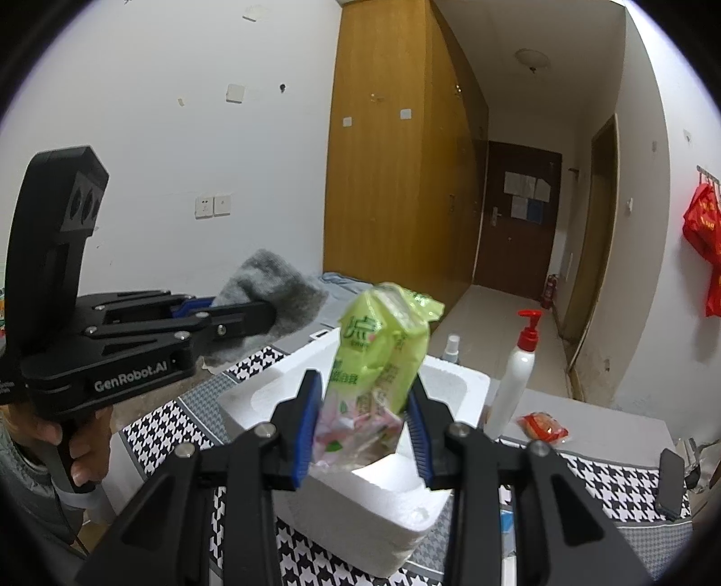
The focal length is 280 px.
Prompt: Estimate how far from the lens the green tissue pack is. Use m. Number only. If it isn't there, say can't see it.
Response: 0.096

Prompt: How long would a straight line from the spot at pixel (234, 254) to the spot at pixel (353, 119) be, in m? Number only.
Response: 1.007

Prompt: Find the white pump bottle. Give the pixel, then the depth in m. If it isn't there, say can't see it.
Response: (518, 374), 0.309 m

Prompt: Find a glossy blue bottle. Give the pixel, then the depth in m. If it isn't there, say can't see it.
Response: can't see it

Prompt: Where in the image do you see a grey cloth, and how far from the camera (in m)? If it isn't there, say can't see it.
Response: (275, 293), 0.154 m

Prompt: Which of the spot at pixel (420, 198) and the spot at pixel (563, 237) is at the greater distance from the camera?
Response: spot at pixel (563, 237)

